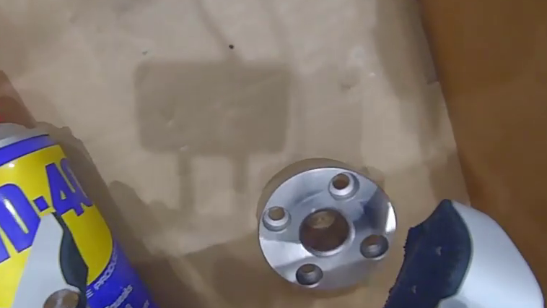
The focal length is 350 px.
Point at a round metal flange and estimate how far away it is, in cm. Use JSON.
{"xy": [327, 231], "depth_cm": 14.9}
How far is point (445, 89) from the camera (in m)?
0.138
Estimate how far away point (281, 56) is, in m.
0.143
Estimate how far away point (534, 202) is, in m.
0.108
